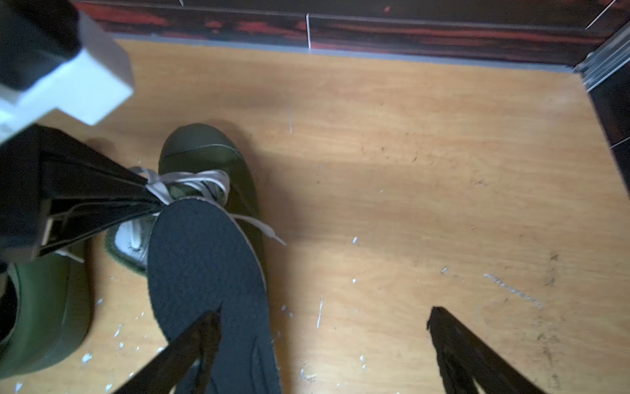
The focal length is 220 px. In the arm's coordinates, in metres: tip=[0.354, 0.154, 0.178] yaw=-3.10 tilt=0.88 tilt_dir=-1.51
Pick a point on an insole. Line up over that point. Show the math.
Insole: at (204, 274)
Spot straight below the gripper: (322, 309)
Offset right in the image ≈ -0.089 m
Offset up in the image ≈ 0.025 m
Image right, in the arm's axes = (cos(yaw), sin(yaw)) = (cos(-3.10), sin(-3.10)) = (-0.999, -0.042)
Image up, in the arm's axes = (-sin(yaw), cos(yaw)) = (0.042, -0.999)
Move = offset right × image right + offset up × image up = -0.089 × (-0.999, -0.042) + 0.025 × (0.042, -0.999) = (0.090, -0.021) m
Target = tip + move = (0.354, 0.154) + (0.090, -0.021) = (0.444, 0.133) m
Distance to move = √(0.090² + (-0.021)²) = 0.092 m
Lined up before the move (within 0.02 m)? 0.092 ≥ 0.02, so no
